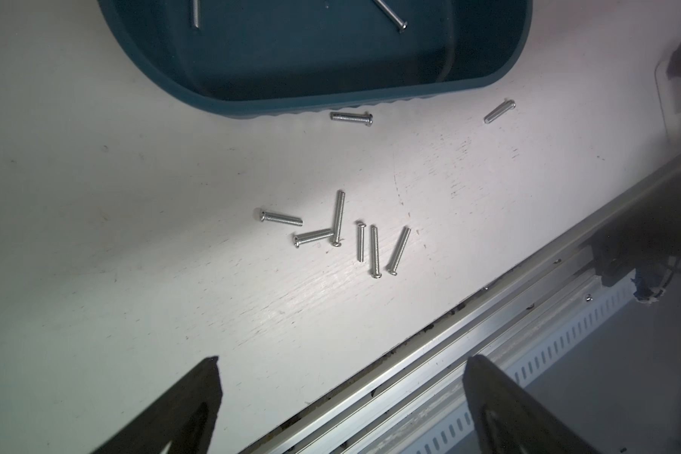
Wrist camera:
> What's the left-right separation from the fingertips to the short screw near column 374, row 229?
Right 2.5 centimetres.
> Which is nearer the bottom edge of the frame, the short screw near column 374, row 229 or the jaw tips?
The jaw tips.
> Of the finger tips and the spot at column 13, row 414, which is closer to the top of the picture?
The finger tips.
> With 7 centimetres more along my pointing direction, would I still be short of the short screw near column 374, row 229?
Yes.
